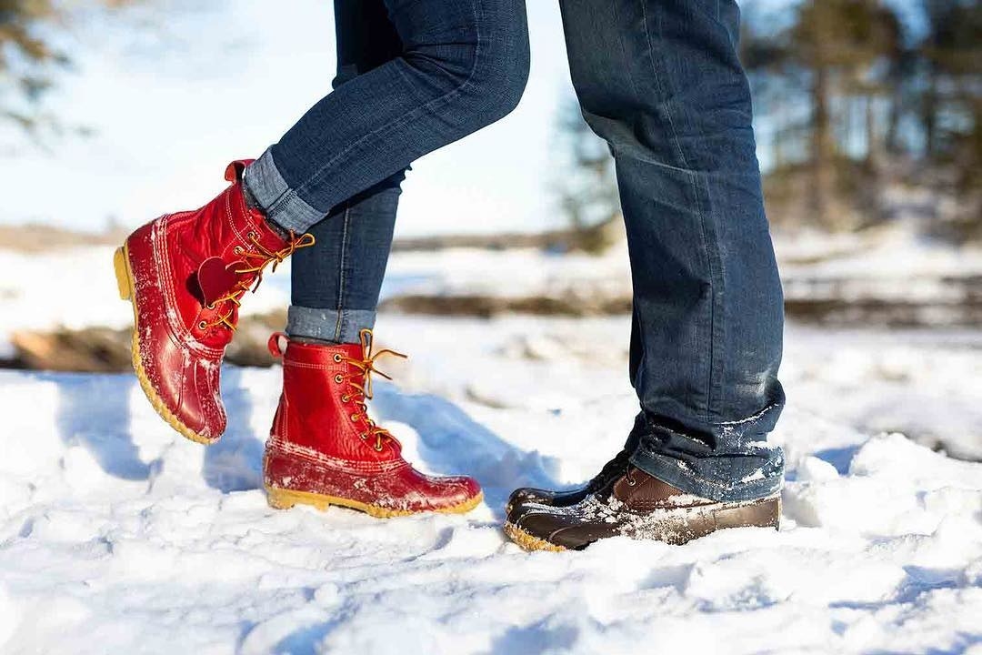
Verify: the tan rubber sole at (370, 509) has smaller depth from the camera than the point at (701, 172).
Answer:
No.
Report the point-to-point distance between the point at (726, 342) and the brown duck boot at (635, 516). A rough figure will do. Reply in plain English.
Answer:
The point at (726, 342) and the brown duck boot at (635, 516) sit about 0.2 m from each other.
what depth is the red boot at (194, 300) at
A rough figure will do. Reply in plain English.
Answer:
The red boot at (194, 300) sits 1.7 m from the camera.
